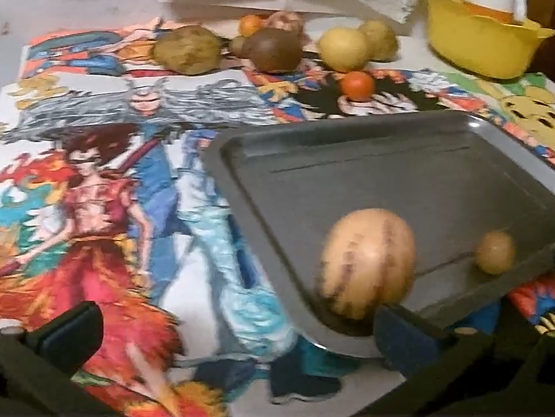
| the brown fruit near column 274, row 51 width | 0.066 metres. |
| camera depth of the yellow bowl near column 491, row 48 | 0.479 metres. |
